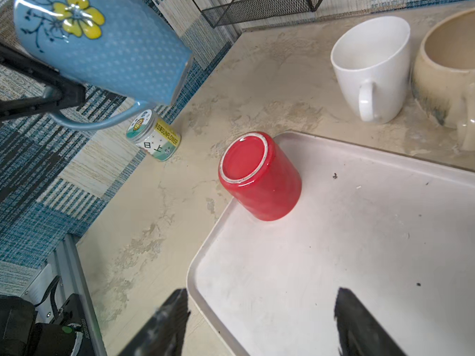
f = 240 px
The red mug, as compared with the white tray at column 403, row 254, is found further to the left in the image.
Distance to the camera of the yellow flower, compared with the red mug: closer.
The sideways direction that takes the gripper away from the yellow flower is right.
Looking at the image, the white tray at column 403, row 254 is positioned relative to the red mug in this vertical direction: down.
Looking at the image, the red mug is positioned relative to the yellow flower in this vertical direction: down.
